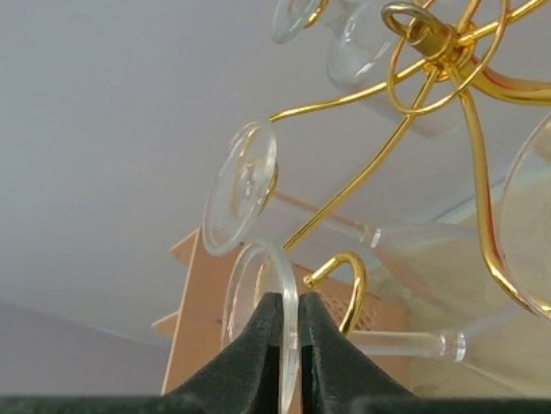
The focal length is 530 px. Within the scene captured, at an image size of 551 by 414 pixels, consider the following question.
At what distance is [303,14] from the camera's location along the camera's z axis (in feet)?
0.869

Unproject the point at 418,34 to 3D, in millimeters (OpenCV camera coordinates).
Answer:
(53, -64, 199)

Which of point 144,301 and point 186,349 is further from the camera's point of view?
point 144,301

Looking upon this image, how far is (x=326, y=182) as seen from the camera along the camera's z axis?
2.028 ft

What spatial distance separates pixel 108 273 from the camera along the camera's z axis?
32.73 inches

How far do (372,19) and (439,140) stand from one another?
0.296 metres

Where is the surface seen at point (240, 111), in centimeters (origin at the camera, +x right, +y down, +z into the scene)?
(-3.5, -9.5, 54.1)

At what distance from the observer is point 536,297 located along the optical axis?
11.2cm

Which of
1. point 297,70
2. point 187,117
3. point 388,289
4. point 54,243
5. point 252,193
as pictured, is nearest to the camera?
point 252,193

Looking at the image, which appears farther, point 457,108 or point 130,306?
point 130,306

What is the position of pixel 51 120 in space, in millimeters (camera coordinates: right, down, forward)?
(-235, -90, 572)

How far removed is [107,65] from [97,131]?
0.304 ft

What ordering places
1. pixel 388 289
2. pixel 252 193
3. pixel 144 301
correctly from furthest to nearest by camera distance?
pixel 144 301, pixel 388 289, pixel 252 193

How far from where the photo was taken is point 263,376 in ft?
0.282

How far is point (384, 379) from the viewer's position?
8.4 cm

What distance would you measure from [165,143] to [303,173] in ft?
0.514

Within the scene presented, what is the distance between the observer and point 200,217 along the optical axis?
693 millimetres

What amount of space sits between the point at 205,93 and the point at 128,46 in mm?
81

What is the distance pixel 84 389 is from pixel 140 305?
20.0 cm

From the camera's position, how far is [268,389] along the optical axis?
83mm

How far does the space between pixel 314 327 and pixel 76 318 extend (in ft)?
3.165

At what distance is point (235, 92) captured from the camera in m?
0.522

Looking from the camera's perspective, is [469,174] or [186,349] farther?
[469,174]
